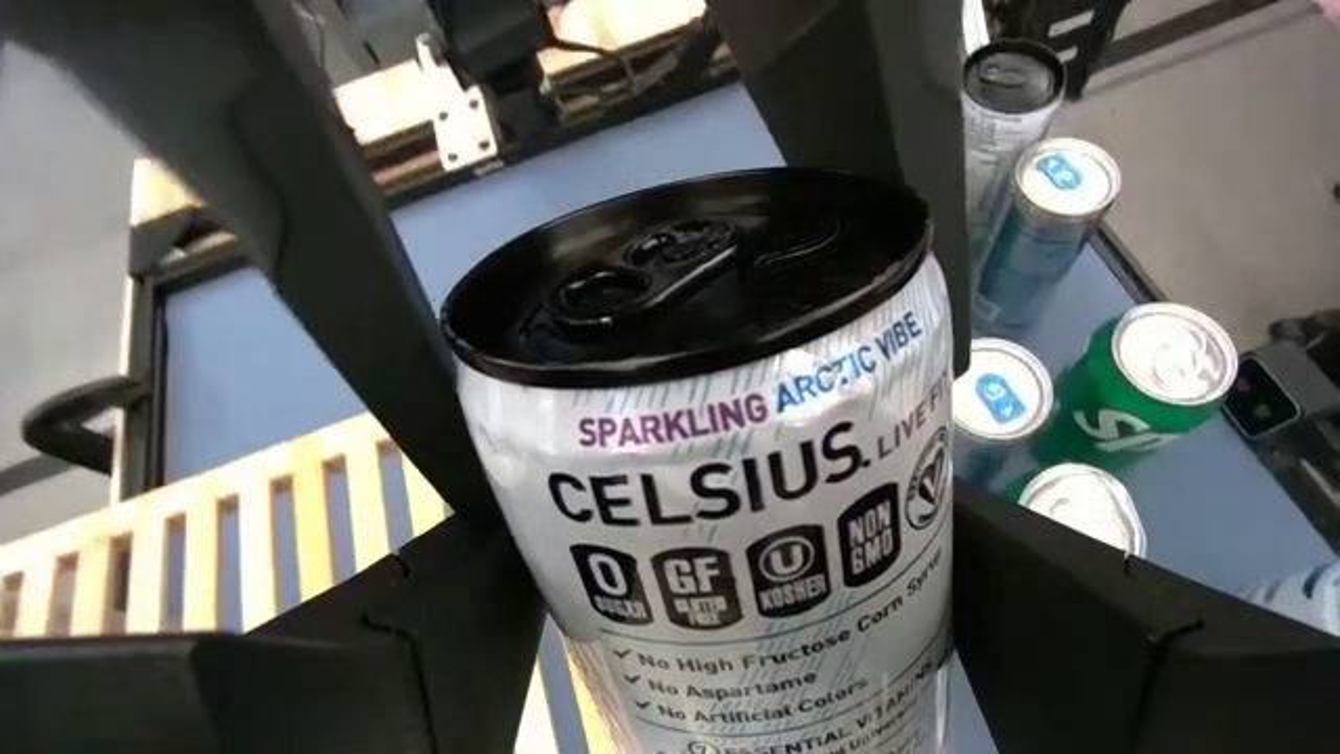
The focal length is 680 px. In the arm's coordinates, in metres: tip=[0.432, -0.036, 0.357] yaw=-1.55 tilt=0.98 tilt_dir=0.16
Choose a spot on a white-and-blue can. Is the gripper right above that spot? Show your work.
White-and-blue can: at (1001, 388)
Going straight down, the gripper lands at: (739, 502)
Offset right in the image ≈ 0.111 m
Offset up in the image ≈ 0.142 m
Image right, in the arm's axes = (cos(yaw), sin(yaw)) = (cos(-1.55), sin(-1.55)) = (0.021, -1.000)
Image up, in the arm's axes = (-sin(yaw), cos(yaw)) = (1.000, 0.021)
Move = offset right × image right + offset up × image up = 0.111 × (0.021, -1.000) + 0.142 × (1.000, 0.021) = (0.144, -0.108) m
New position = tip + move = (0.432, -0.036) + (0.144, -0.108) = (0.576, -0.144) m
Distance to move = √(0.144² + (-0.108)²) = 0.180 m
Lined up (within 0.02 m)? 0.180 ≥ 0.02, so no
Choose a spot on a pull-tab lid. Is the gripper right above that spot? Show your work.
Pull-tab lid: at (700, 273)
Going straight down, the gripper lands at: (739, 502)
Offset right in the image ≈ 0.001 m
Offset up in the image ≈ 0.010 m
Image right, in the arm's axes = (cos(yaw), sin(yaw)) = (cos(-1.55), sin(-1.55)) = (0.021, -1.000)
Image up, in the arm's axes = (-sin(yaw), cos(yaw)) = (1.000, 0.021)
Move = offset right × image right + offset up × image up = 0.001 × (0.021, -1.000) + 0.010 × (1.000, 0.021) = (0.010, -0.001) m
New position = tip + move = (0.432, -0.036) + (0.010, -0.001) = (0.442, -0.037) m
Distance to move = √(0.010² + (-0.001)²) = 0.010 m
Lined up (within 0.02 m)? 0.010 < 0.02, so yes
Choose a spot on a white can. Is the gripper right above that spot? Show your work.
White can: at (1012, 70)
Going straight down, the gripper lands at: (739, 502)
Offset right in the image ≈ 0.158 m
Offset up in the image ≈ 0.326 m
Image right, in the arm's axes = (cos(yaw), sin(yaw)) = (cos(-1.55), sin(-1.55)) = (0.021, -1.000)
Image up, in the arm's axes = (-sin(yaw), cos(yaw)) = (1.000, 0.021)
Move = offset right × image right + offset up × image up = 0.158 × (0.021, -1.000) + 0.326 × (1.000, 0.021) = (0.329, -0.151) m
New position = tip + move = (0.432, -0.036) + (0.329, -0.151) = (0.761, -0.187) m
Distance to move = √(0.329² + (-0.151)²) = 0.362 m
Lined up (within 0.02 m)? 0.362 ≥ 0.02, so no
